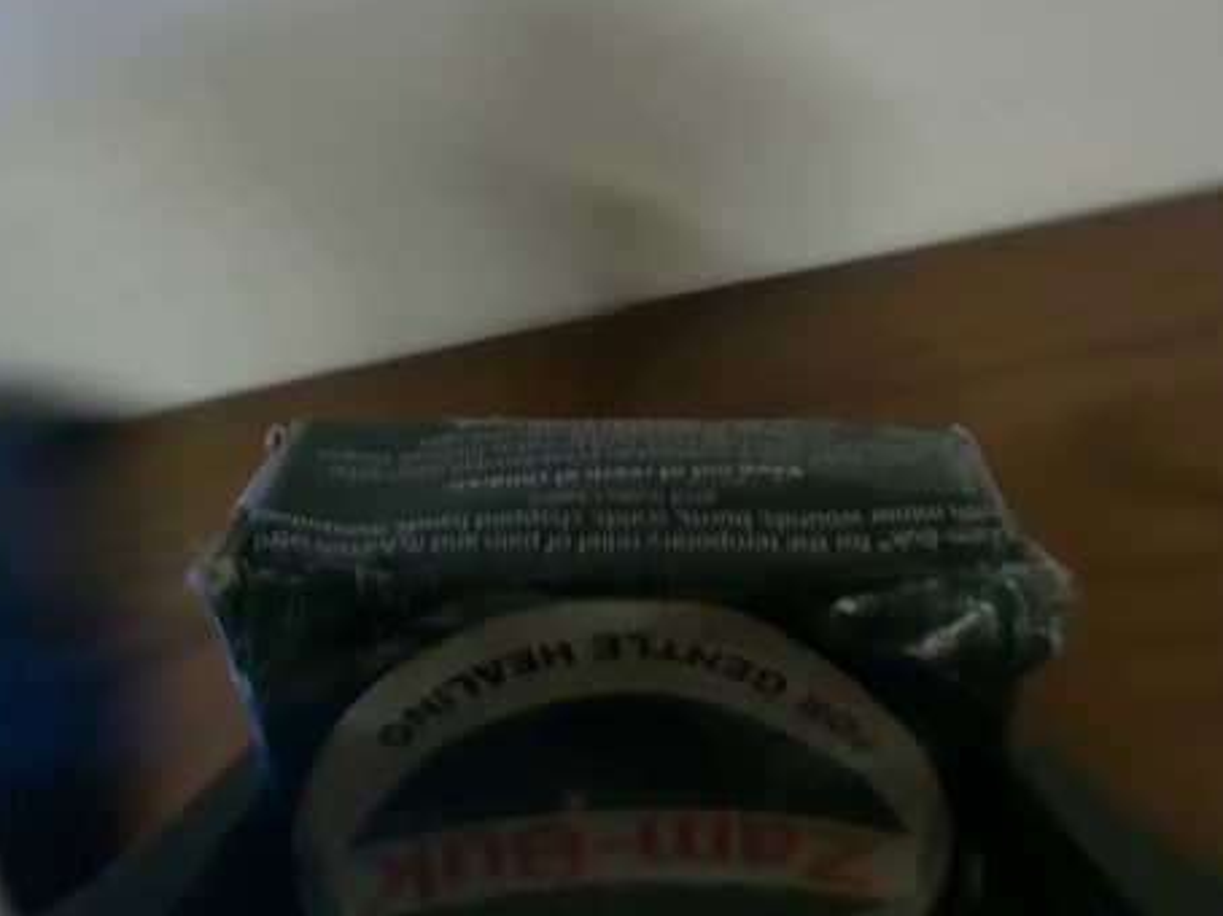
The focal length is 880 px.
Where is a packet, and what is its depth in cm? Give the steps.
Location: (634, 647)
Edge pixels: (238, 680), (1016, 680)
Apparent span = 1016 − 238 = 778 px
Physical span ≈ 5.5 cm
Distance = focal length × physical span ÷ apparent span = 880 × 5.5 ÷ 778 = 6.2 cm
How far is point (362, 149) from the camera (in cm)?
19.6
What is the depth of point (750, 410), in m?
0.266
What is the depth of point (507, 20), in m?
0.175
